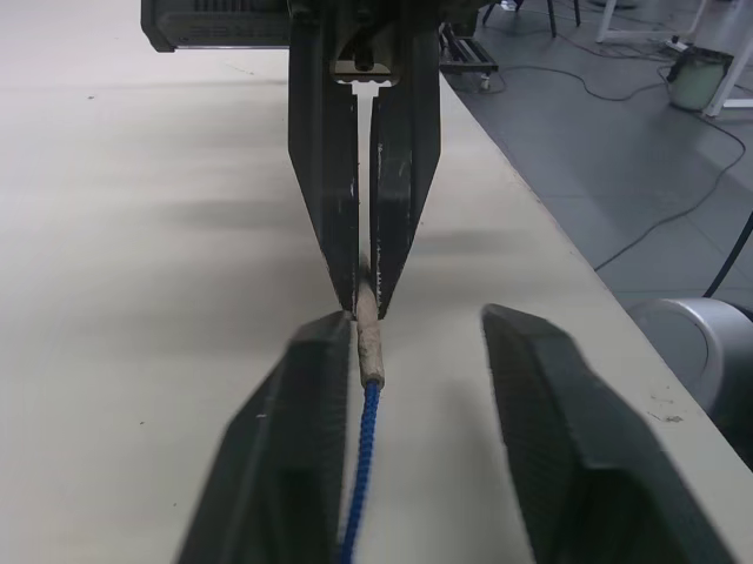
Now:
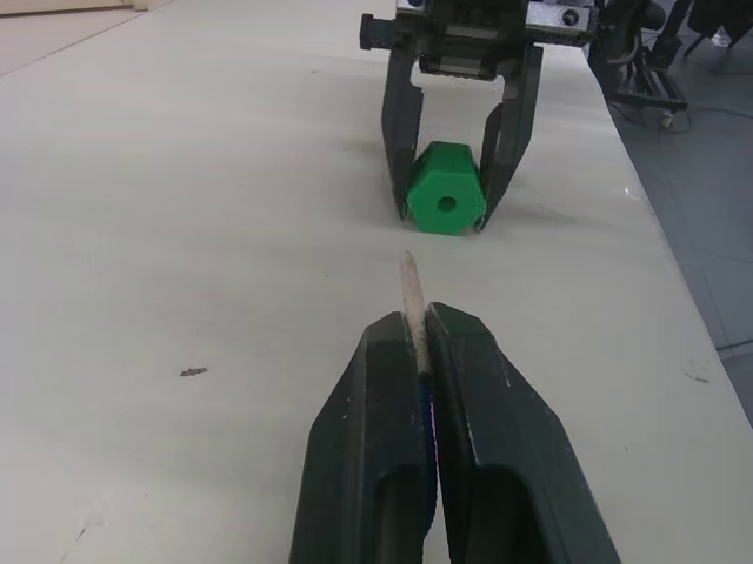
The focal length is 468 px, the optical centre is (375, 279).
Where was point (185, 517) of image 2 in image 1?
out of view
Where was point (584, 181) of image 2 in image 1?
[461, 176]
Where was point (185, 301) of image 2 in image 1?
out of view
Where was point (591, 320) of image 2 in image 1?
hidden
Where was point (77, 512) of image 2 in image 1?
out of view
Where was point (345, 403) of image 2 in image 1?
on the gripper
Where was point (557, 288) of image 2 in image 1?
hidden
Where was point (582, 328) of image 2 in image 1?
hidden
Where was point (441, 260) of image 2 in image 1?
hidden
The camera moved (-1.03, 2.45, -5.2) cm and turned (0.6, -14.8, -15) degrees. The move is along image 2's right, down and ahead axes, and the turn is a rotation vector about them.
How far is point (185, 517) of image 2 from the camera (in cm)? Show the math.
Match in image 1: out of view, so can't triangulate
Depth ≈ 10.5 cm
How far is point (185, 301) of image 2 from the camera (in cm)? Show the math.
Match in image 1: out of view, so can't triangulate
Depth ≈ 15.3 cm
